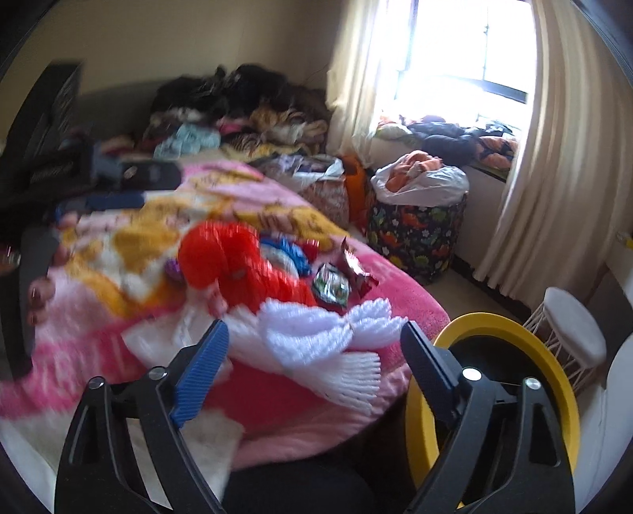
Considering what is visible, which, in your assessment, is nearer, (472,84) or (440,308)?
(440,308)

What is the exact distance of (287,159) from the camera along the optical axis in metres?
1.459

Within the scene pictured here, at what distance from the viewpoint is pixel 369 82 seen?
1.371 m

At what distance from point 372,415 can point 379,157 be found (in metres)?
1.793

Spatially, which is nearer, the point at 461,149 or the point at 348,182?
the point at 461,149

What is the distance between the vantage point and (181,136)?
1144mm

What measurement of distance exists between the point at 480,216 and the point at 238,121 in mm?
1674

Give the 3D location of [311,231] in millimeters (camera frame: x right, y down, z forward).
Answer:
(-8, -47, 411)

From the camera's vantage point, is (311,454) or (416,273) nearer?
(311,454)

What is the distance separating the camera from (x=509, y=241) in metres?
0.912

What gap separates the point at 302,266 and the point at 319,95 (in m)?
1.986

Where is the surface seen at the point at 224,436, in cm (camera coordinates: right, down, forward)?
(-6.7, 13.1, 13.5)

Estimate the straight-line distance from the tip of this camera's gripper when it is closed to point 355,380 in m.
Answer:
0.083

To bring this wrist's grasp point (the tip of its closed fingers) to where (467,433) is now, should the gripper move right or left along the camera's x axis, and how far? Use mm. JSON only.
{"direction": "right", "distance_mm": 40}

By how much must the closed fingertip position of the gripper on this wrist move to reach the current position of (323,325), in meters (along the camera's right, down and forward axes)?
(0.006, 0.018, 0.066)

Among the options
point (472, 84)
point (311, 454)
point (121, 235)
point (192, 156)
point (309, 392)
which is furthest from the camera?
point (472, 84)

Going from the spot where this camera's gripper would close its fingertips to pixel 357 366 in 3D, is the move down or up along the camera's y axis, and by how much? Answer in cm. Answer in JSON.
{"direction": "down", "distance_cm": 5.3}

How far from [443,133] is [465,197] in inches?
20.79

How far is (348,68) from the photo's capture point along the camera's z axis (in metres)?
1.439

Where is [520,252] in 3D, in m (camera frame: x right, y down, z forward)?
(1.013, -0.033, 0.880)

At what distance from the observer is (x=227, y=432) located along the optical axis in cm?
13.9

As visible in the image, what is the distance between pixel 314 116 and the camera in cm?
166.9

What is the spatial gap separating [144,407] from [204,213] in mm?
425

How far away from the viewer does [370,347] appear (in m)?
0.212

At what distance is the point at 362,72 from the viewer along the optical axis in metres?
1.347

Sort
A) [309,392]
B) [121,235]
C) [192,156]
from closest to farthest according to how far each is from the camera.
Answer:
[309,392], [121,235], [192,156]

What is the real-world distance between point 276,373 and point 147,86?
8.007ft
